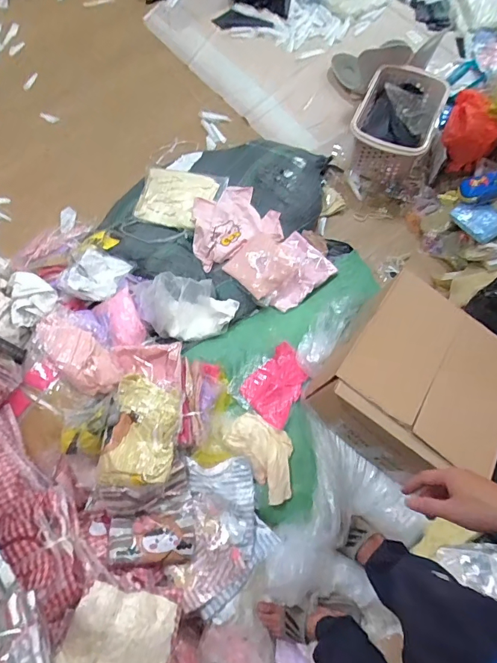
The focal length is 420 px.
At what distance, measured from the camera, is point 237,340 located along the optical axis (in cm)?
140.5

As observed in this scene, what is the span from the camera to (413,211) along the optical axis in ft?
5.980

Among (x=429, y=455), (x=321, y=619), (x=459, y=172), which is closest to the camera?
(x=429, y=455)

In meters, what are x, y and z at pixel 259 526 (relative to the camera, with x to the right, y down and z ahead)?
(0.031, 0.547, 1.213)

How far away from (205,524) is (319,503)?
0.328 meters

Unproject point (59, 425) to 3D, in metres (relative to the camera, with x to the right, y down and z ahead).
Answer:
(-0.534, 0.264, 1.222)

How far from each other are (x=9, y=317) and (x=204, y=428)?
0.722m

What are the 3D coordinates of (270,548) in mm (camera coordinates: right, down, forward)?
(62, 600, 1192)

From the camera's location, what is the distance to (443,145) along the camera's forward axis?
1.722 meters

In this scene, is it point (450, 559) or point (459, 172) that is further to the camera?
point (459, 172)

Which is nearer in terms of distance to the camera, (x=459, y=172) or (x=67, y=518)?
(x=67, y=518)

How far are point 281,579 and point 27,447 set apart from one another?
760mm

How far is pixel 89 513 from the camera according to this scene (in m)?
1.195

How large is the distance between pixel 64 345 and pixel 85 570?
0.569m

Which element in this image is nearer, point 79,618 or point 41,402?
point 79,618

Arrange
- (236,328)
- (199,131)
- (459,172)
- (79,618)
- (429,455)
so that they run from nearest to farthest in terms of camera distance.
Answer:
(79,618) < (429,455) < (236,328) < (459,172) < (199,131)

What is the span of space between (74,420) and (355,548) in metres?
0.865

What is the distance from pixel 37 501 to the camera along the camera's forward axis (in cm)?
105.7

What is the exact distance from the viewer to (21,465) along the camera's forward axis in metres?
1.119

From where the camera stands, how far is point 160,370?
4.090 ft

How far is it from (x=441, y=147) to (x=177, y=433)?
5.185 feet

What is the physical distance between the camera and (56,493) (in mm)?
1088

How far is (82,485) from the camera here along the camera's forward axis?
1202 millimetres
